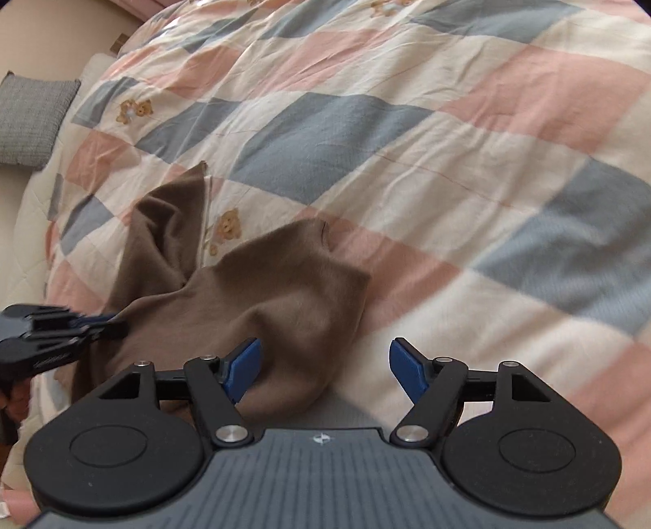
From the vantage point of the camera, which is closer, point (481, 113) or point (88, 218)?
point (481, 113)

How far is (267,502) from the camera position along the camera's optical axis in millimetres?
40

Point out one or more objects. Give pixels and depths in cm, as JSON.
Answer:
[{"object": "bed", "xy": [407, 171], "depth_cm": 22.0}]

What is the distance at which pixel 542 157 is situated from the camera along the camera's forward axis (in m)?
0.17

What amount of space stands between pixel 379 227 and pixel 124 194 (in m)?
0.42

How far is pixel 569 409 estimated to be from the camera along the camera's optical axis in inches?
2.14

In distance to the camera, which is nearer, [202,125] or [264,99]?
[264,99]

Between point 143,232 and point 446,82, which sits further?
point 143,232

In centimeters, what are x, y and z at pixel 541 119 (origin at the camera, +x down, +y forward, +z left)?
(-12.4, 16.6, -16.9)

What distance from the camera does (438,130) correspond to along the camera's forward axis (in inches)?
8.42

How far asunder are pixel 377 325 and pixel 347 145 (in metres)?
0.15

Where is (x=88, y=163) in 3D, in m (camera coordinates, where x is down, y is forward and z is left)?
(-0.220, 0.423, 0.451)

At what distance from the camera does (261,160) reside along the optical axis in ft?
0.94

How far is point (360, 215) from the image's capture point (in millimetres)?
231

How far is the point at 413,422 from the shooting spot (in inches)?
2.44

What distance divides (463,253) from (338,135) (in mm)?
146

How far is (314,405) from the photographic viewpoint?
21.1cm

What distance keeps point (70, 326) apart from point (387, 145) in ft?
1.16
